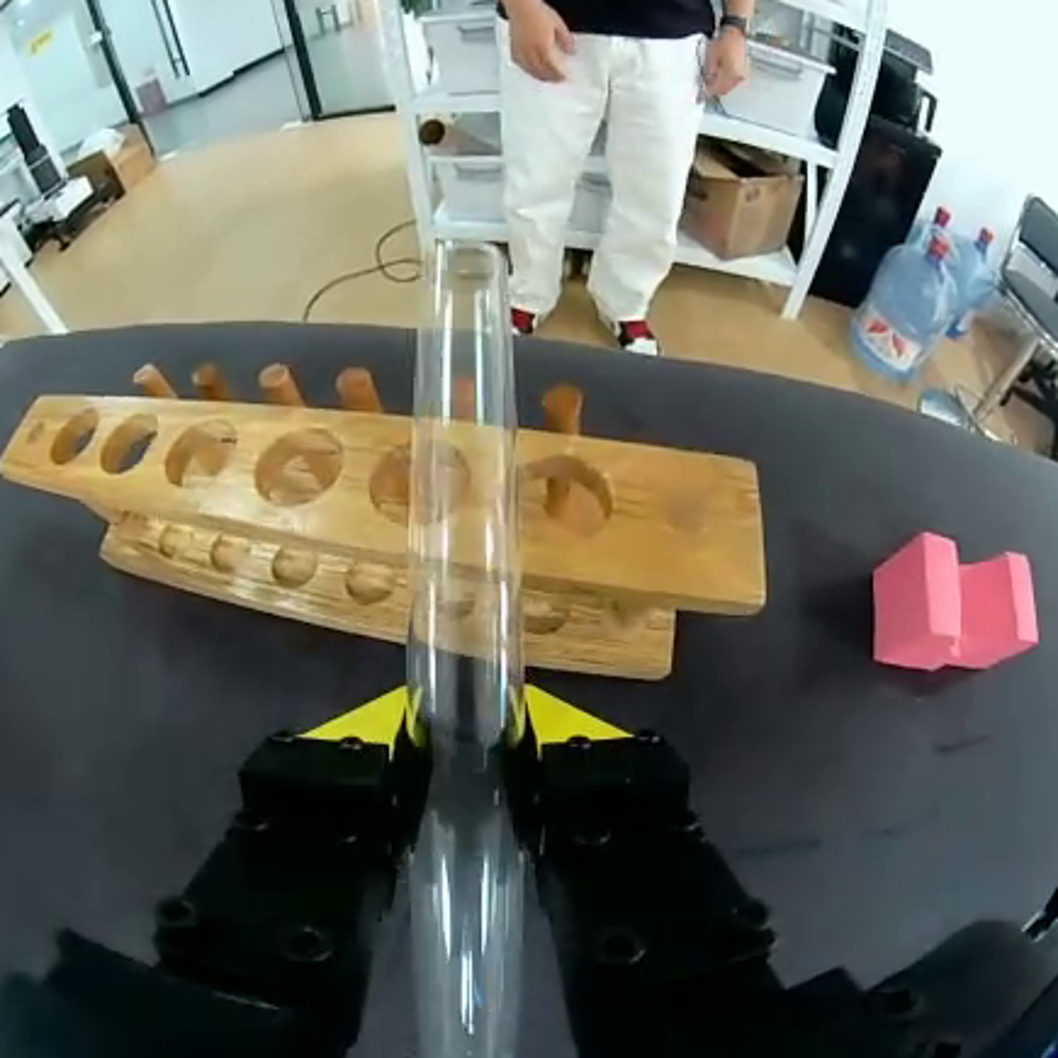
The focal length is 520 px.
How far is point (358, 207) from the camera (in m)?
1.77
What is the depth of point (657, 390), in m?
0.23
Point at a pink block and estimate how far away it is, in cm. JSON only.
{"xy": [915, 582], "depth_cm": 14.0}
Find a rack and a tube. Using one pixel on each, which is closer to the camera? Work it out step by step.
Rack: pixel (412, 110), depth ≈ 100.5 cm
Tube: pixel (460, 650), depth ≈ 8.8 cm
Comparison: 8.8 < 100.5
Answer: tube
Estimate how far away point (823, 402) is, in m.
0.22
